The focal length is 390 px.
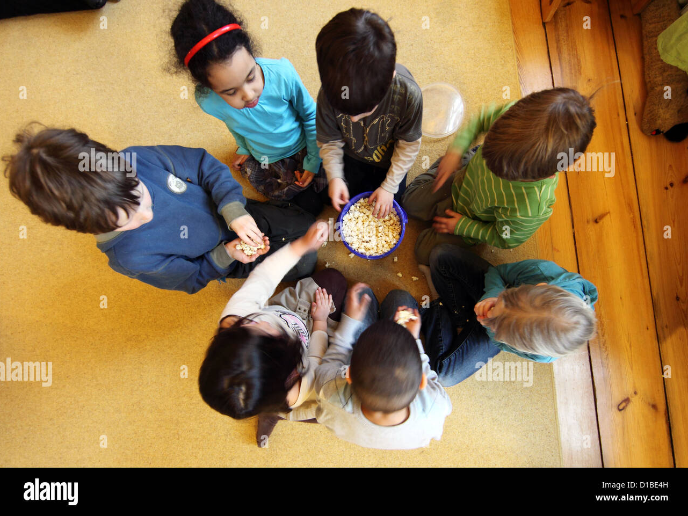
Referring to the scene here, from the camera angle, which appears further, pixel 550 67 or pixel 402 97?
pixel 550 67

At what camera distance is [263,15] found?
1709 mm

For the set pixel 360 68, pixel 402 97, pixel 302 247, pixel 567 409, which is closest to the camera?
pixel 360 68

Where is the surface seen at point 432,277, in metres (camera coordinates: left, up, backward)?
(-0.33, -0.07, -1.47)

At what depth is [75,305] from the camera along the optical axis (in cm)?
162

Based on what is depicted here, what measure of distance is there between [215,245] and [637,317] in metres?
1.58

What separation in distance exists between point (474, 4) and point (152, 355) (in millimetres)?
2008

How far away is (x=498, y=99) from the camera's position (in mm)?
1616

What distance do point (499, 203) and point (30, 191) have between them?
3.86 feet

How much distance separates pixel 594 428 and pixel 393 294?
0.91 meters

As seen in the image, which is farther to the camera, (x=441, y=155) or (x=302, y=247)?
(x=441, y=155)

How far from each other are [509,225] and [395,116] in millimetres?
474

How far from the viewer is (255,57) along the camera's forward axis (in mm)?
1085

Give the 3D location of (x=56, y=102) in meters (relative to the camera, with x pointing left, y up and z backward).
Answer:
(1.28, 0.69, -1.74)

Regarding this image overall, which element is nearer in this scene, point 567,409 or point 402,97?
point 402,97

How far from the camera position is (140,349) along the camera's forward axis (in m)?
1.59

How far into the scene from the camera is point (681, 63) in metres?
1.38

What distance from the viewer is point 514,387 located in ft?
4.89

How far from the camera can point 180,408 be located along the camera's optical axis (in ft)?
5.12

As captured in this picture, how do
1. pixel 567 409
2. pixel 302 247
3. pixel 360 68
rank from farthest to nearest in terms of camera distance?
pixel 567 409 → pixel 302 247 → pixel 360 68

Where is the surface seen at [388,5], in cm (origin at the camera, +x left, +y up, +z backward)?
(-19, 109, -167)

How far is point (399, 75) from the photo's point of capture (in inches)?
41.0

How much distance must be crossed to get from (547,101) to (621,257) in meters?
0.91
